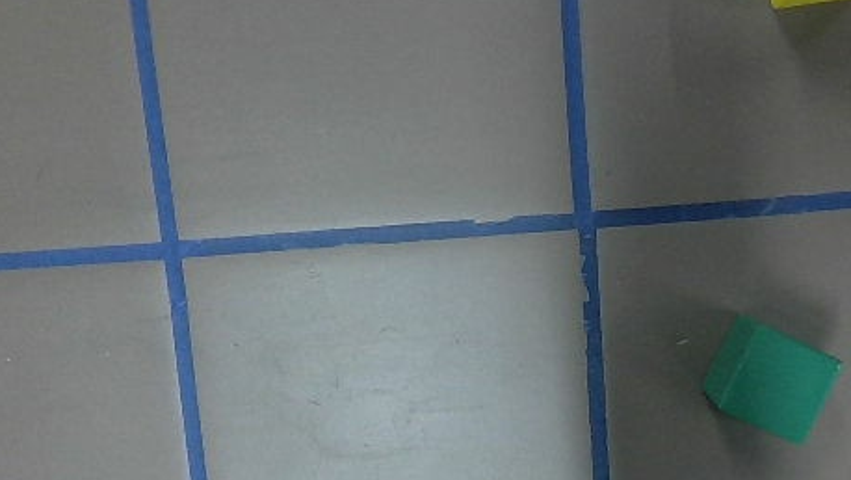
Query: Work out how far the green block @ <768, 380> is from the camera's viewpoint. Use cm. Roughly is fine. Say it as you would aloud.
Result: forty-five centimetres
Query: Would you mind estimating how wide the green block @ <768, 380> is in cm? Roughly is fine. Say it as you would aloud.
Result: six centimetres
